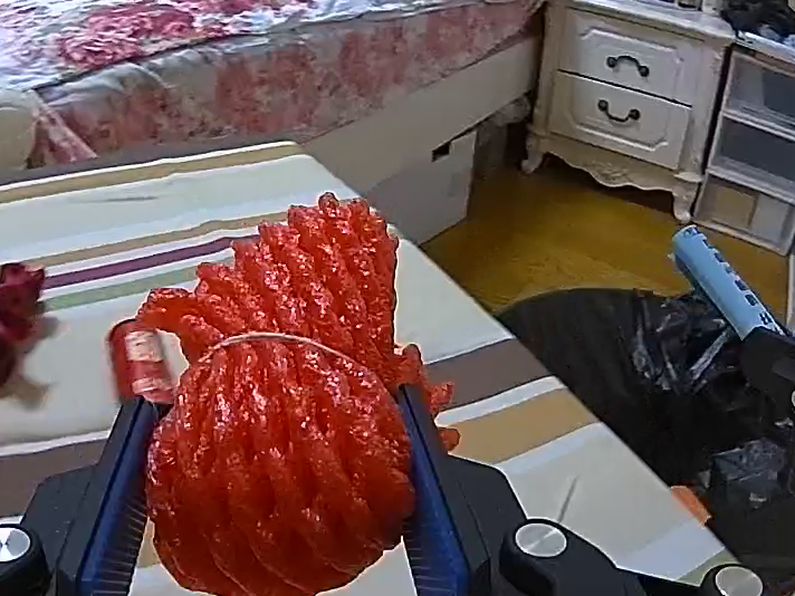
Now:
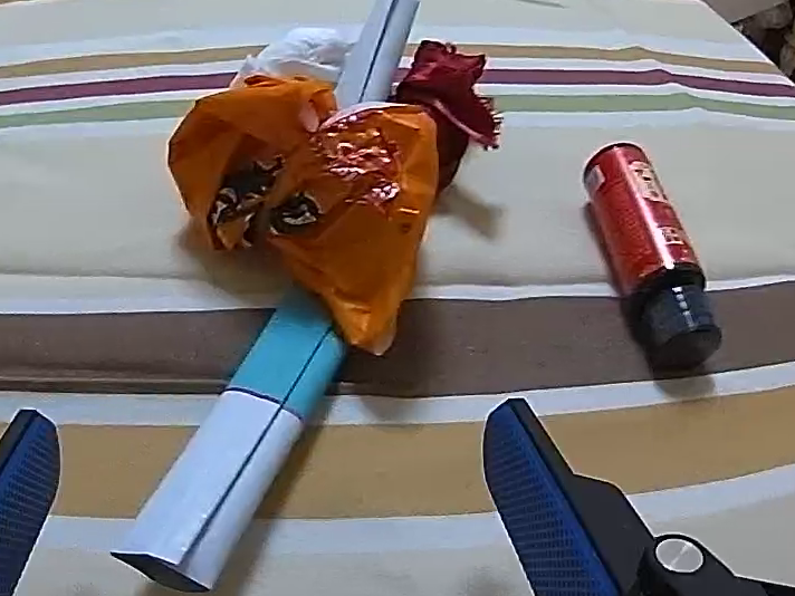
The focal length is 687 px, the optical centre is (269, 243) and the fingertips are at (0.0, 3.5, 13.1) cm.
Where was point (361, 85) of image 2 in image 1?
out of view
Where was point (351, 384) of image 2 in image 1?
out of view
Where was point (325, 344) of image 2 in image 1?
out of view
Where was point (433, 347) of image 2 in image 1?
out of view
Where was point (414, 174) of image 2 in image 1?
out of view
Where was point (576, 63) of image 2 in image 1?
[155, 248]
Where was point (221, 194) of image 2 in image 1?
out of view
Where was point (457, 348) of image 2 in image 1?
out of view
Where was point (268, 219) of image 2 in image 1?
out of view
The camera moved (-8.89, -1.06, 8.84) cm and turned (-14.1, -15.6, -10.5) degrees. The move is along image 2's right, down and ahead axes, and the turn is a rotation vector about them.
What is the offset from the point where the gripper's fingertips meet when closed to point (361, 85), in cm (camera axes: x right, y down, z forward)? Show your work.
In image 1: out of view, so can't triangulate
Depth by eye: about 20.3 cm
Right of the camera: about 2.8 cm
Down from the camera: about -4.8 cm
From the fingertips = (right, down, depth) - fingertips = (2.8, -4.8, 20.3) - (0.0, 3.5, 13.1) = (2.8, -8.3, 7.2) cm
Is that point where the fingertips would close? no
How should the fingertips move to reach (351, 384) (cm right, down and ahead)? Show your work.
In image 1: out of view, so can't triangulate
Depth by eye: about 16.1 cm
Right of the camera = (x - centre x) * depth / focal length = (351 - 269) * 16.1 / 687 = 1.9 cm
Down from the camera = (y - centre y) * depth / focal length = (384 - 243) * 16.1 / 687 = 3.3 cm
From the fingertips = (right, down, depth) - fingertips = (1.9, 3.3, 16.1) - (0.0, 3.5, 13.1) = (1.9, -0.2, 3.0) cm
Is that point where the fingertips would close? no
